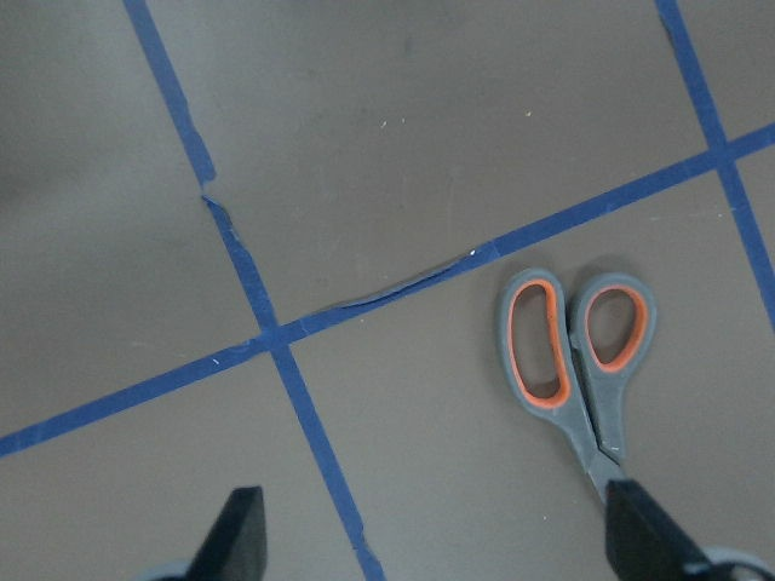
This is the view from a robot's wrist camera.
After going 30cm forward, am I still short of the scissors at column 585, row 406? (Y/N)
N

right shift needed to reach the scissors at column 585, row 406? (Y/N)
Y

